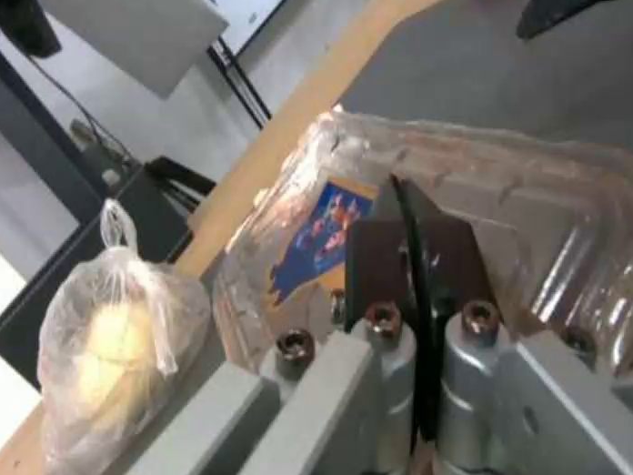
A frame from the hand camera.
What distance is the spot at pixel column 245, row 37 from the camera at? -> 2.631 metres
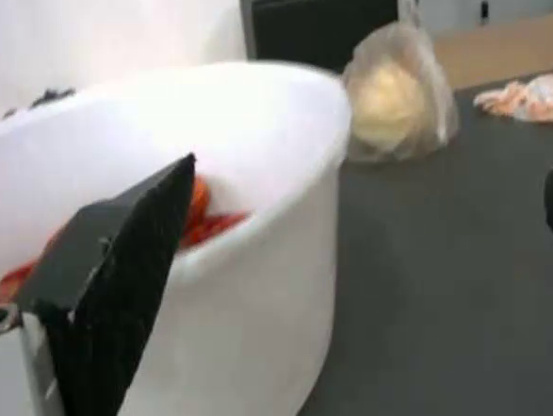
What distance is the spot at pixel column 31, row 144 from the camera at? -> 0.287 metres
